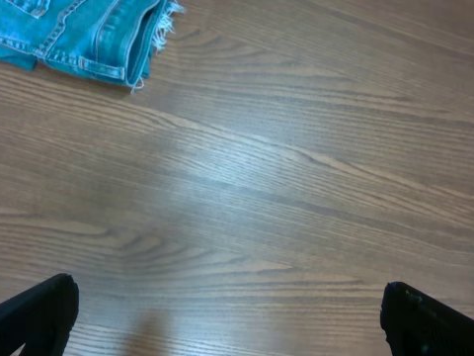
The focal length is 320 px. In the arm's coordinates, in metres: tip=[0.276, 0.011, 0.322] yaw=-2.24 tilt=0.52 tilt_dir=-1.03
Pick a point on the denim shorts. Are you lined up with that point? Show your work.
Denim shorts: pixel (94, 39)
Where the gripper would land: (180, 211)
Offset right in the picture ≈ -0.095 m
Offset up in the picture ≈ 0.184 m
Picture right, in the arm's axes = (cos(yaw), sin(yaw)) = (cos(-2.24), sin(-2.24)) = (-0.620, -0.784)
Picture up, in the arm's axes = (-sin(yaw), cos(yaw)) = (0.784, -0.620)
Move = offset right × picture right + offset up × picture up = -0.095 × (-0.620, -0.784) + 0.184 × (0.784, -0.620) = (0.203, -0.040) m
Goal = tip + move = (0.276, 0.011) + (0.203, -0.040) = (0.479, -0.029) m
Distance to move = √(0.203² + (-0.040)²) = 0.207 m
Lined up (within 0.02 m)? 0.207 ≥ 0.02, so no
